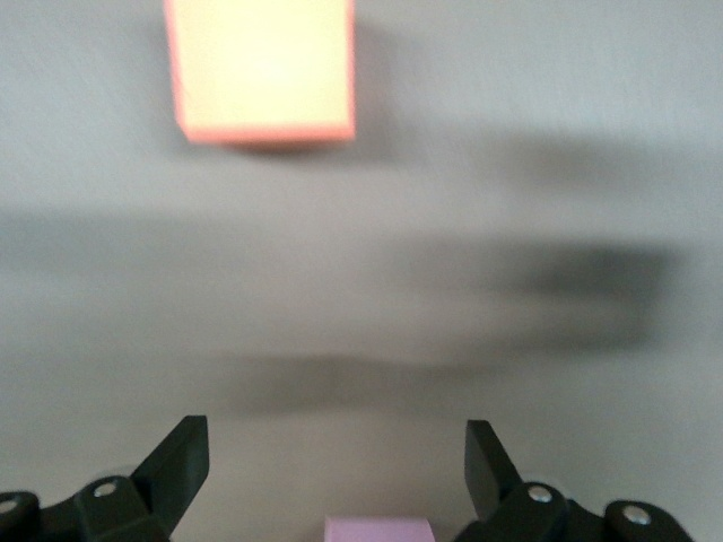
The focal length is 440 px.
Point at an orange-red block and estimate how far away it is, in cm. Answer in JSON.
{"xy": [262, 68], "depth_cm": 15.0}
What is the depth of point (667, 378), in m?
0.257
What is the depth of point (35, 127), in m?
0.203
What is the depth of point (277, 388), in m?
0.239
